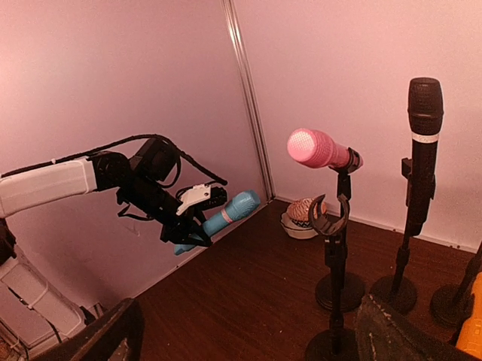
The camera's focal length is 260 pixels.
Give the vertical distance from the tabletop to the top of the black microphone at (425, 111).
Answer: 17.4 inches.
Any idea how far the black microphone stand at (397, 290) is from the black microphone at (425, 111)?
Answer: 15.3 inches.
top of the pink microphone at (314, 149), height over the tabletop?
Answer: 15.8 inches.
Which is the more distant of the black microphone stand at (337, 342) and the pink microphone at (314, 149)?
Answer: The black microphone stand.
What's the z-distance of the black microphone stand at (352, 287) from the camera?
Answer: 19.3 inches.
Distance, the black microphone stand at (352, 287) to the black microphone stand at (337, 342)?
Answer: 6.9 inches.
